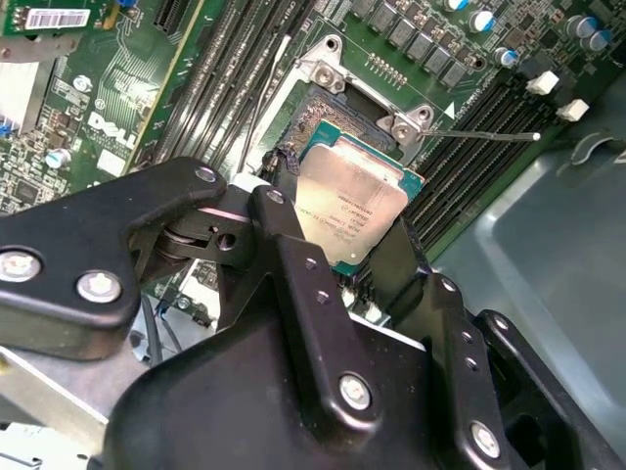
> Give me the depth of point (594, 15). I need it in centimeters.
approximately 17.0 centimeters
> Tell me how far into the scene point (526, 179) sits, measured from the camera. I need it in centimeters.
approximately 20.6 centimeters
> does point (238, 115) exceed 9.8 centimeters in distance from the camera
yes
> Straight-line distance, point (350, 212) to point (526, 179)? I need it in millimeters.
approximately 116 millimeters
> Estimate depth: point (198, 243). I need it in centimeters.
approximately 10.5 centimeters
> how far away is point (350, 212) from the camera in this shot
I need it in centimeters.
approximately 15.1 centimeters
